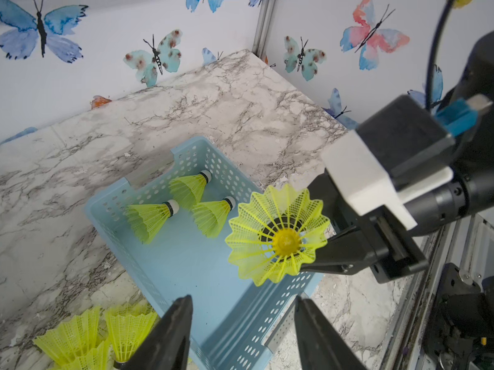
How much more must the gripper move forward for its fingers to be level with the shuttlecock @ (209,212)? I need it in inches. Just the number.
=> 10
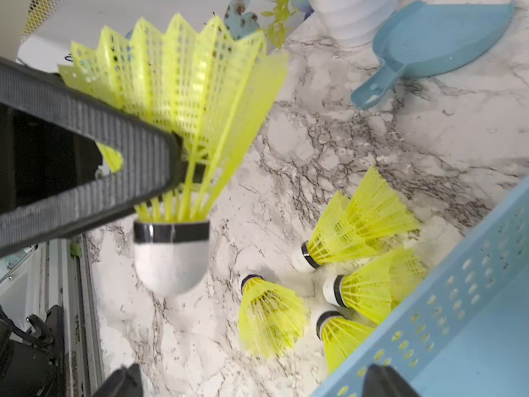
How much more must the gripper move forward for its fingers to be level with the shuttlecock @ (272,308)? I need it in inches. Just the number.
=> 6
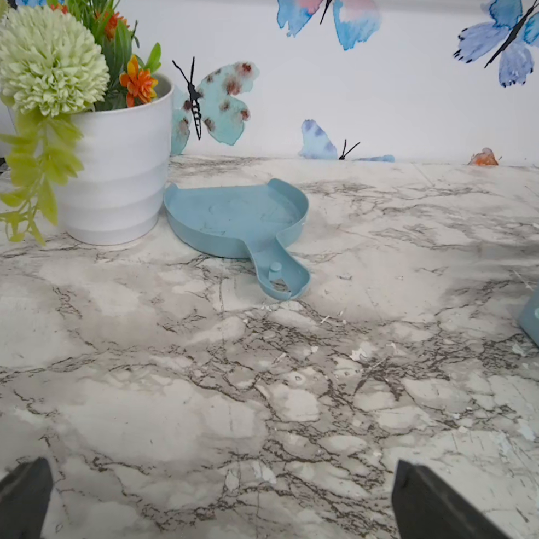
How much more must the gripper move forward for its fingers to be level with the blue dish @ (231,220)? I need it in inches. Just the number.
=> 11
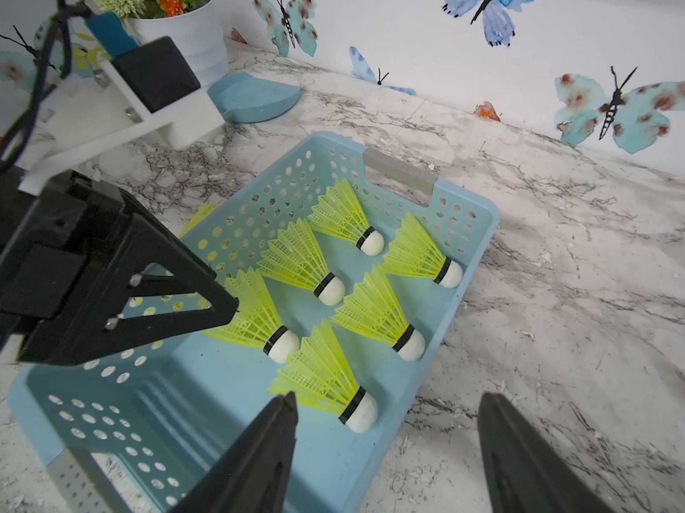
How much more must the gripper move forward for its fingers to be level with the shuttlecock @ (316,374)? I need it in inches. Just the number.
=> 4
